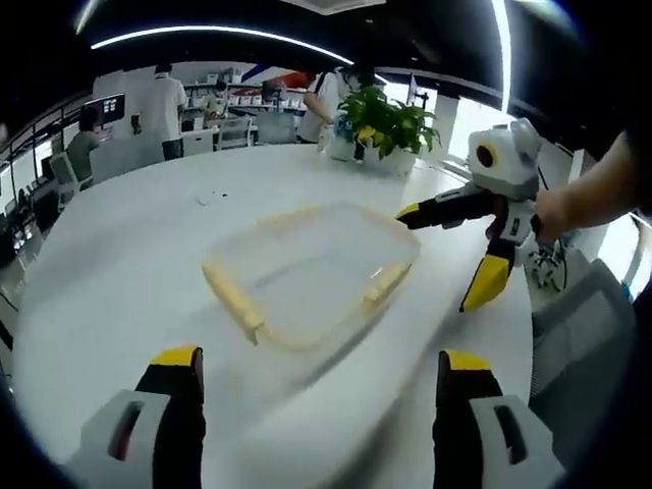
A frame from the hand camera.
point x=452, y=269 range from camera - 29.0 centimetres
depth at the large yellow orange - no large yellow orange in this image
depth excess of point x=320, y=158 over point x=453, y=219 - 58.5 centimetres
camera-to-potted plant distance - 60.6 centimetres
